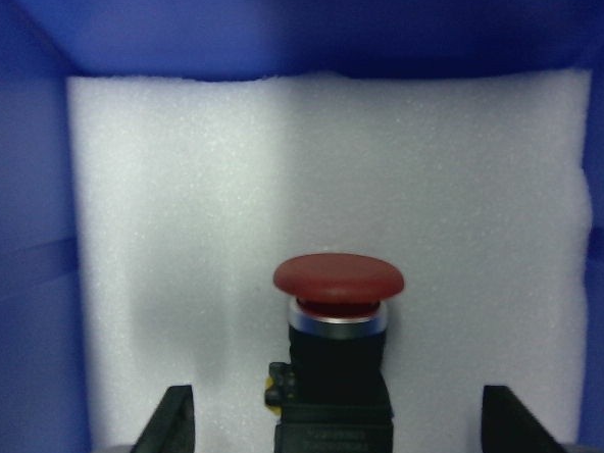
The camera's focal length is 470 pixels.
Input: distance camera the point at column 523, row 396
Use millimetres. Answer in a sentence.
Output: The point at column 523, row 396 sits 165 mm from the camera.
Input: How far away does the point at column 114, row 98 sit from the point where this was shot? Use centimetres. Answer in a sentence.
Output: In this image, the depth of the point at column 114, row 98 is roughly 15.6 cm.
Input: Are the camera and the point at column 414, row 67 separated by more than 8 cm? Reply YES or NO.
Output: YES
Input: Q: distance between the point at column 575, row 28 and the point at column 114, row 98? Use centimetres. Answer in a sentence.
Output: Going straight from the point at column 575, row 28 to the point at column 114, row 98 covers 14.4 cm.
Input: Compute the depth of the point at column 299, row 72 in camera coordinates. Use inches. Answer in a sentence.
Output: The point at column 299, row 72 has a depth from the camera of 6.2 in.
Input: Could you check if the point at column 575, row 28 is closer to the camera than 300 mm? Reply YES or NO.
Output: YES
